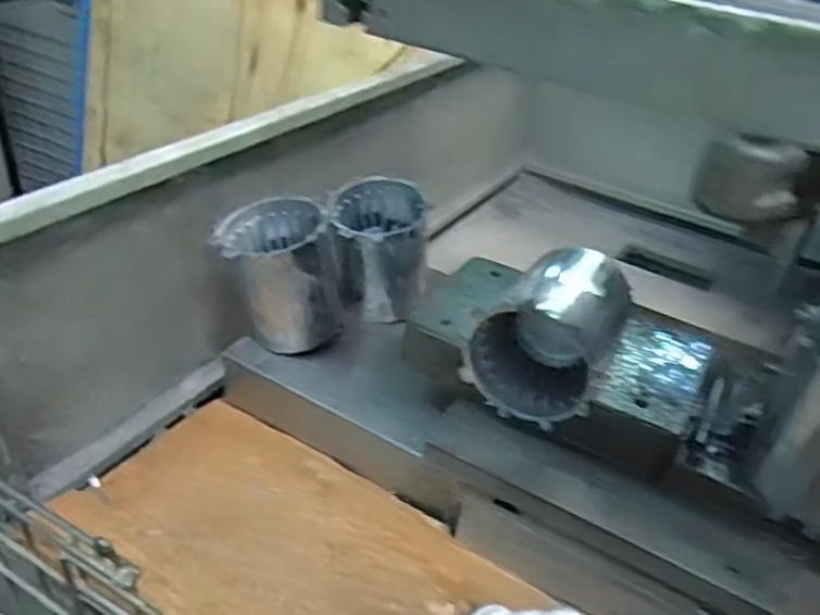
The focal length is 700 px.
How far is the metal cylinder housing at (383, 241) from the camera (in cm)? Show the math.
Endpoints: (377, 176), (377, 323)
Physical size ~ 14.2 cm
Size in pixels = 323 - 176 = 147 px
Distance from the camera = focal length * physical size / size in pixels = 700 * 14.2 / 147 = 67.6 cm
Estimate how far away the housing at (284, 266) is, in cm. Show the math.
Endpoints: (254, 201), (323, 345)
Physical size ~ 14.5 cm
Size in pixels = sqrt((323 - 254)**2 + (345 - 201)**2) = 160 px
Distance from the camera = focal length * physical size / size in pixels = 700 * 14.5 / 160 = 63.4 cm
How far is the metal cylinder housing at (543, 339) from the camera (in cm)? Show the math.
Endpoints: (590, 248), (506, 417)
Physical size ~ 14.1 cm
Size in pixels = sqrt((590 - 506)**2 + (417 - 248)**2) = 189 px
Distance from the camera = focal length * physical size / size in pixels = 700 * 14.1 / 189 = 52.2 cm
